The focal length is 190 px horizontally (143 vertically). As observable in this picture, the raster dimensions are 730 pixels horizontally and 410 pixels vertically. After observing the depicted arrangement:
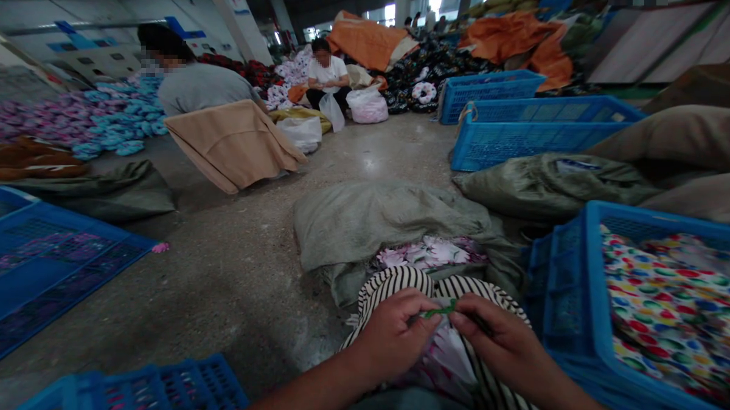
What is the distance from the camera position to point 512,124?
93.2cm

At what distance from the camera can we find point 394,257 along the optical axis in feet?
2.268

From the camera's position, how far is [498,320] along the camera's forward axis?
19.4 cm

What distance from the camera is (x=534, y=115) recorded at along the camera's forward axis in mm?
1191

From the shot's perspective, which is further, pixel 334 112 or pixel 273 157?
pixel 334 112

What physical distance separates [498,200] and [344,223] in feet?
2.271

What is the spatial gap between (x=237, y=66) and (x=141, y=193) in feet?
10.450

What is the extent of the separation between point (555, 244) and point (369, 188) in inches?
25.51

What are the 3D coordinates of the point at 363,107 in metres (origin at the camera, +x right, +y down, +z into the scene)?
(-0.020, -1.355, 1.911)

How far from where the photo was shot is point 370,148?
1684 mm

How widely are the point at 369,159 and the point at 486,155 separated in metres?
0.799

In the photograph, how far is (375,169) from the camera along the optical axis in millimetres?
1400

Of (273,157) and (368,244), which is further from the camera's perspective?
(273,157)

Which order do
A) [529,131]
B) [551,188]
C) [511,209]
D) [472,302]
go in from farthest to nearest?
[529,131] → [511,209] → [551,188] → [472,302]

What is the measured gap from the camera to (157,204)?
1158 mm

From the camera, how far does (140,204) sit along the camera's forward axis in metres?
1.151

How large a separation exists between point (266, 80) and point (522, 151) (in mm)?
3895

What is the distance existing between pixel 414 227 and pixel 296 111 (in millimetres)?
1835

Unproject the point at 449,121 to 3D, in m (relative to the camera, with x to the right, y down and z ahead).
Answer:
(0.827, -1.095, 1.837)

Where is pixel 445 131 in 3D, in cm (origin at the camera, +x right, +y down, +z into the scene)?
(75.8, -92.8, 177.9)

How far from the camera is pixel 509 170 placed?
2.743 ft

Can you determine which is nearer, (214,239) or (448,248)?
(448,248)

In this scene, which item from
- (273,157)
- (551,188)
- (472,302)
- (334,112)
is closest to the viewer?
(472,302)
